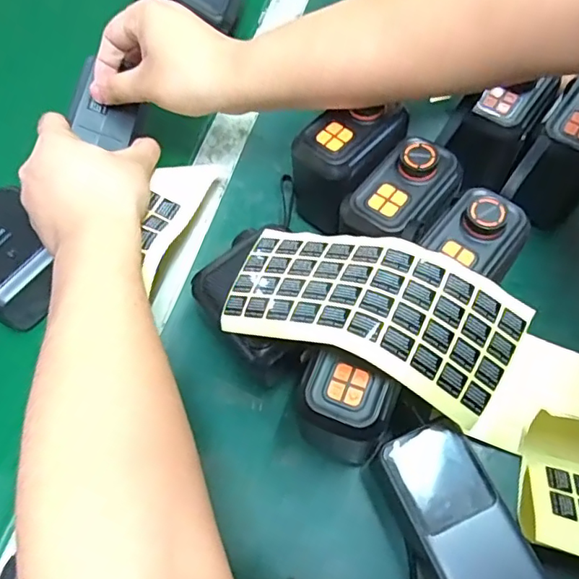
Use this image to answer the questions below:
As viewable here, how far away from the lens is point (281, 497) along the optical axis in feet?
1.20

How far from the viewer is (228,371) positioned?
16.18 inches

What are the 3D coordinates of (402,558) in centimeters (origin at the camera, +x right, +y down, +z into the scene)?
(7.3, 17.3, 35.2)

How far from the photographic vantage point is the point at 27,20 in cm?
74.9

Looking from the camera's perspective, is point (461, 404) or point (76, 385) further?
point (461, 404)

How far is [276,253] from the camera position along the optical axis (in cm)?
37.6

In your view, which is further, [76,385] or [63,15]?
[63,15]

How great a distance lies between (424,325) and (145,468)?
0.561 ft

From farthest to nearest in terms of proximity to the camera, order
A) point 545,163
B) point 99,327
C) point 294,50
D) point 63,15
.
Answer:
point 63,15, point 545,163, point 294,50, point 99,327

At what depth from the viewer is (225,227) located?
47.2 cm

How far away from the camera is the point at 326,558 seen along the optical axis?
350 millimetres

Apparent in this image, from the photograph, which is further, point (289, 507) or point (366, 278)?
point (289, 507)

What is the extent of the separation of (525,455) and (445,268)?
0.14 meters

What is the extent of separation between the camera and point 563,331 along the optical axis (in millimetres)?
510

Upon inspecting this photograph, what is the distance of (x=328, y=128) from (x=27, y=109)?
53.9 centimetres

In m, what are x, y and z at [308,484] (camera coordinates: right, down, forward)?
(0.013, 0.133, 0.372)

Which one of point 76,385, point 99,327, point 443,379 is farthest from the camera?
point 443,379

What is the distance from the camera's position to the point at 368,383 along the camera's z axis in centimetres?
30.7

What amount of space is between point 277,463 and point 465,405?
136 mm

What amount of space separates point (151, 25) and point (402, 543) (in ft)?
1.26

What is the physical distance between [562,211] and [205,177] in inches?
11.34

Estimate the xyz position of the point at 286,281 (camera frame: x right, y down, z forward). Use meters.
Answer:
(-0.002, -0.005, 0.352)

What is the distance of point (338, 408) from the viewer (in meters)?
0.30
